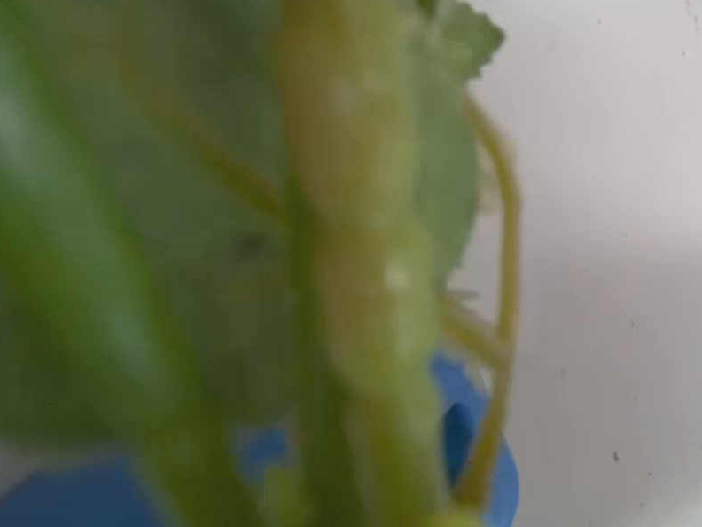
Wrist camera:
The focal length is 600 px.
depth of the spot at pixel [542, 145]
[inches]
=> About 8.4 inches from the camera.
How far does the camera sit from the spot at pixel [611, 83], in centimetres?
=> The camera is 24.6 centimetres from the spot at pixel [611, 83].
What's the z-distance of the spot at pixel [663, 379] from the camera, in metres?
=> About 0.275 metres from the camera.
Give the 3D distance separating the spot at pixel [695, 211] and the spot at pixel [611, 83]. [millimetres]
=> 111 millimetres or so.
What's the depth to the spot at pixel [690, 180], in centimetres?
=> I'd estimate 30.1 centimetres.
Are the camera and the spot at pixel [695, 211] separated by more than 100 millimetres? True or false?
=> True
